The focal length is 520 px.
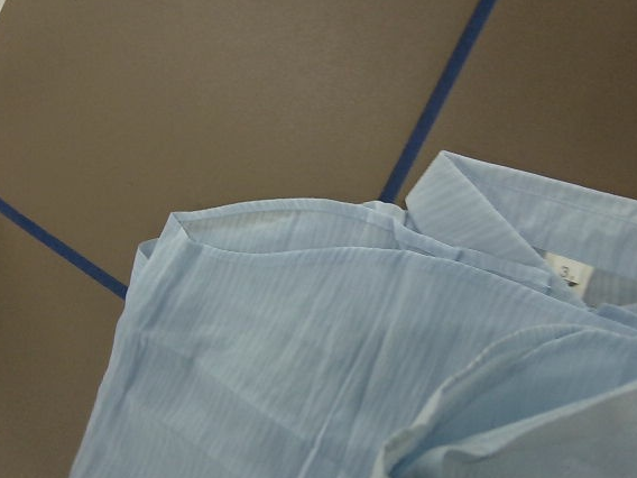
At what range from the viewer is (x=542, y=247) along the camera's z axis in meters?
0.29

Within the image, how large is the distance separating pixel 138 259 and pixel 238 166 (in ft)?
0.34

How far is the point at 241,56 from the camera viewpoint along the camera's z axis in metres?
0.37

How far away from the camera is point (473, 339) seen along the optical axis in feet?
0.97

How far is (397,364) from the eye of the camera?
0.31m

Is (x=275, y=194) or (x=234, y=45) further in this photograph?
(x=234, y=45)

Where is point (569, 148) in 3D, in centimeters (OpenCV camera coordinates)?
(14.2, -5.1, 29.2)

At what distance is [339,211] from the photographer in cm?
33.2

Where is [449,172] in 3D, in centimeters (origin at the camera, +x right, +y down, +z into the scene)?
(7.9, -4.0, 31.2)

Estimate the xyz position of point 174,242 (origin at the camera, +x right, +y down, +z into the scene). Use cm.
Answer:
(-10.4, 0.3, 37.6)

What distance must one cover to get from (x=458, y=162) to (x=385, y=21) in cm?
10.4

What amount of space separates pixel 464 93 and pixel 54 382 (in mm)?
363

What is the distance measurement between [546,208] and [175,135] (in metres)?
0.26

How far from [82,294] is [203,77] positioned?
18.8 centimetres

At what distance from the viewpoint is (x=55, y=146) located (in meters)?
0.43

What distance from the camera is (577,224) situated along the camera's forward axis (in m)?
0.28

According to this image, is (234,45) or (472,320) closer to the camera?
(472,320)

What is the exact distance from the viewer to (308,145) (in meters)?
0.35

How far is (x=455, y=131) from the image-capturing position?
12.35 inches

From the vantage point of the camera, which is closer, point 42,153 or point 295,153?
point 295,153

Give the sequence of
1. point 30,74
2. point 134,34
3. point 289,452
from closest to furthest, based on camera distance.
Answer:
point 289,452, point 134,34, point 30,74

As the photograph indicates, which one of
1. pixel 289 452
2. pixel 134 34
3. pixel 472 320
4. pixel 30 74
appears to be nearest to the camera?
pixel 472 320

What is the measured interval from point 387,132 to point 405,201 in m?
0.05
